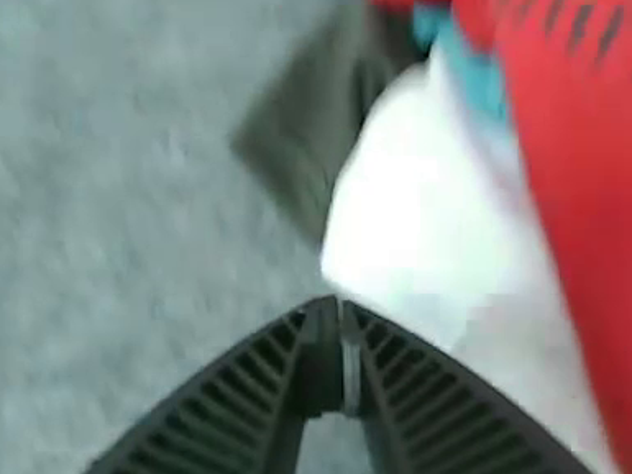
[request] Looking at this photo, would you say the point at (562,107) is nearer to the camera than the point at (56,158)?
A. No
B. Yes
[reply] B.
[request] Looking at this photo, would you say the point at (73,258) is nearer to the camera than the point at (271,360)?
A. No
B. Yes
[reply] A.
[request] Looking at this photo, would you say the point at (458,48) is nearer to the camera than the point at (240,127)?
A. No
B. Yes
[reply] B.
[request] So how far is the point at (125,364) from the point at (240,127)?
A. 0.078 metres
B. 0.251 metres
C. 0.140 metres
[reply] A.
